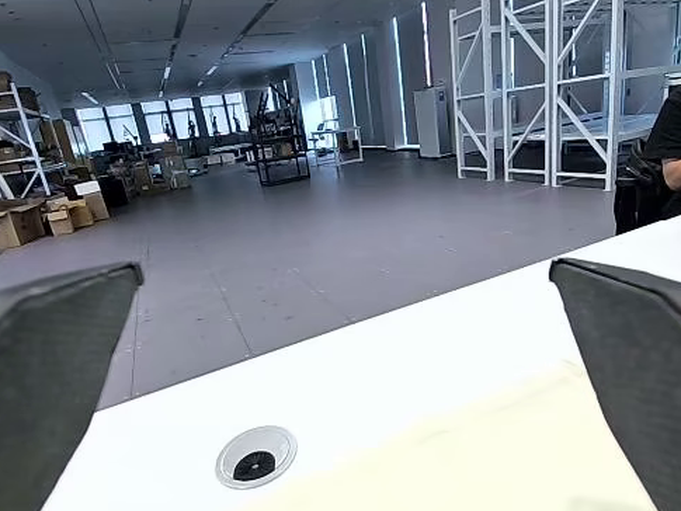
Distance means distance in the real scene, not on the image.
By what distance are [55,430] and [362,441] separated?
28.2 centimetres

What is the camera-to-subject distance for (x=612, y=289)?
0.232 ft

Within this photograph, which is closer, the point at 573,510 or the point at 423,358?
the point at 573,510

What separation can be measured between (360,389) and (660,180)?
3.924ft

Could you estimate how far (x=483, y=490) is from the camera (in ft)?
0.860

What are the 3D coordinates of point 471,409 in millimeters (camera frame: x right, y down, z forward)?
(105, 123, 331)

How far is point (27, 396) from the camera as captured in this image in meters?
0.065

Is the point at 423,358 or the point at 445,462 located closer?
the point at 445,462

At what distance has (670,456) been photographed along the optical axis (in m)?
0.057

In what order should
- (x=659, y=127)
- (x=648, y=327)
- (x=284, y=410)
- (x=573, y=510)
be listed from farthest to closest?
(x=659, y=127), (x=284, y=410), (x=573, y=510), (x=648, y=327)

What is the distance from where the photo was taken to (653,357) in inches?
2.39

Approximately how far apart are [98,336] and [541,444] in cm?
29.8

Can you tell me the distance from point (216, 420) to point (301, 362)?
0.096m

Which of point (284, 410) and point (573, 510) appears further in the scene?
point (284, 410)

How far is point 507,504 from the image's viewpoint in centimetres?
25.1

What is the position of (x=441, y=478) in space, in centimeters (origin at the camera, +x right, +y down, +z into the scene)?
(6.8, 14.9, 27.8)

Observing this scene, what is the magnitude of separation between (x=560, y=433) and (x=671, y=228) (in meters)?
0.562

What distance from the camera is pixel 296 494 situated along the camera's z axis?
287mm

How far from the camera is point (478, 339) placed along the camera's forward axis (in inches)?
16.64

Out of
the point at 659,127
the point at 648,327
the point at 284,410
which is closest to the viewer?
the point at 648,327

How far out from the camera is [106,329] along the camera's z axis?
88mm

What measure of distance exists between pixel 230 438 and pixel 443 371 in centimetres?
19.0

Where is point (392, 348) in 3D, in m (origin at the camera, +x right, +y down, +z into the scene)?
(0.054, 0.096, 0.433)
